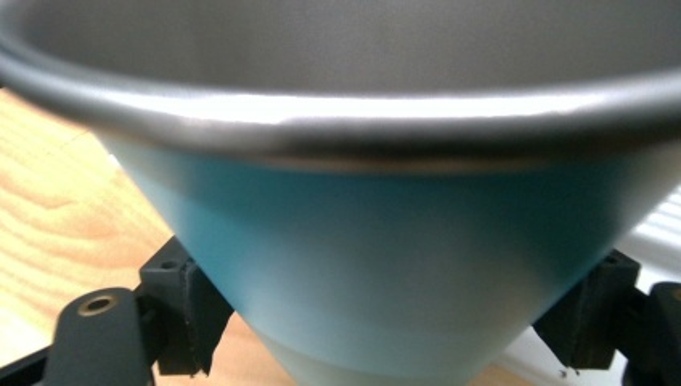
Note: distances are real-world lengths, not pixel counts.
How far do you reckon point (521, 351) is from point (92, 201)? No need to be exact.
28 cm

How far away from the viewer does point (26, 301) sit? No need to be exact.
20 cm

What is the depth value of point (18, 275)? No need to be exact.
21 cm

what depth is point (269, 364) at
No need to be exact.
17 cm

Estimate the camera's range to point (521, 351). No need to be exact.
16 cm

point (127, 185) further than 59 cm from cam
no

